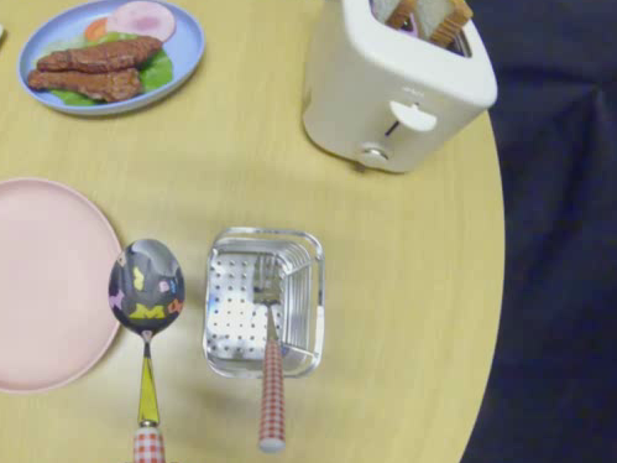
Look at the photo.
Operator: Please estimate how far the spot at (439,346) lies from the spoon at (147,290). Give it in inches. Roughly is fine.
Robot: About 12 in
Operator: How far away from the viewer does the spot at (398,218) sit, in inches? Roughly is fine.
Robot: About 15 in
Operator: The spoon at (147,290) is how far from the camera, in inches? Roughly is fine.
Robot: About 7 in
